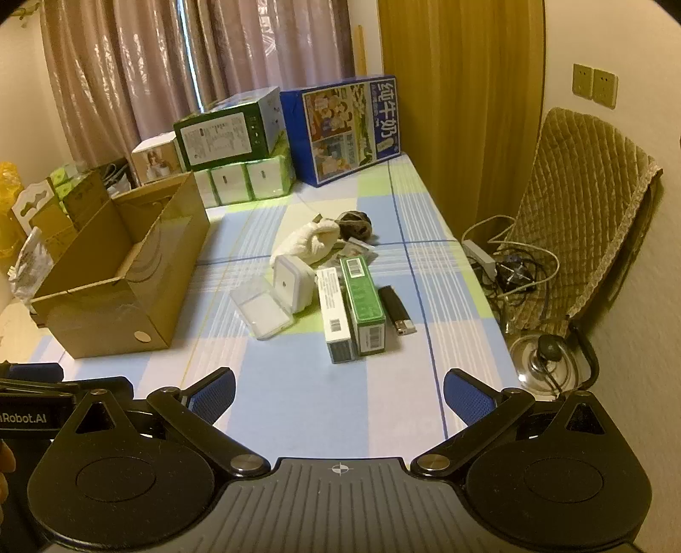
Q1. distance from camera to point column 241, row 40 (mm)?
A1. Point column 241, row 40 sits about 1151 mm away.

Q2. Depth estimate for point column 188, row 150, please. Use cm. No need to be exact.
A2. It's 59 cm away.

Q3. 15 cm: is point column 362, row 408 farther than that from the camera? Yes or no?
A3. Yes

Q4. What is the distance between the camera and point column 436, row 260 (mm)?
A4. Roughly 471 mm.

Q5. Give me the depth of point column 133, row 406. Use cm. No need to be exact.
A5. That's 7 cm.

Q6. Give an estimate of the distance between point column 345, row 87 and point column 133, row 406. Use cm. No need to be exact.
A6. approx 71 cm

